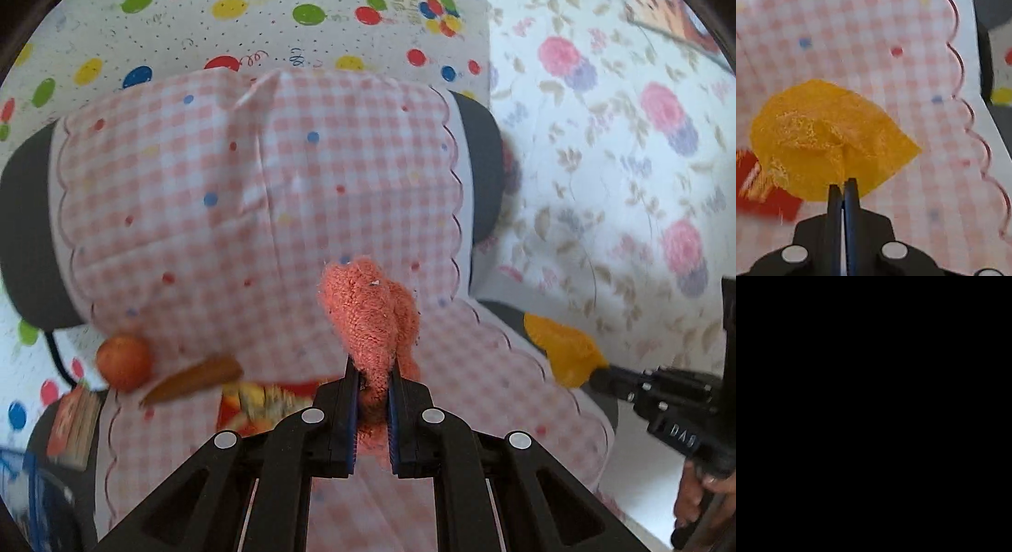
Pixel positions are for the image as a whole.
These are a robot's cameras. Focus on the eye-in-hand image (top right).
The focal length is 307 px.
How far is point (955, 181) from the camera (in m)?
0.278
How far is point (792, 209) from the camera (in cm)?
27.9
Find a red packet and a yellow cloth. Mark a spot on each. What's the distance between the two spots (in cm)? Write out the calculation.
Red packet: pixel (759, 187), depth: about 29.7 cm
Yellow cloth: pixel (823, 132), depth: about 13.0 cm
Offset in the image plane: about 9.6 cm
Depth offset = 29.7 - 13.0 = 16.7 cm
Distance = sqrt(offset in the image plane^2 + depth offset^2) = sqrt(9.6^2 + 16.7^2) = 19.3 cm
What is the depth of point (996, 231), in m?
0.221
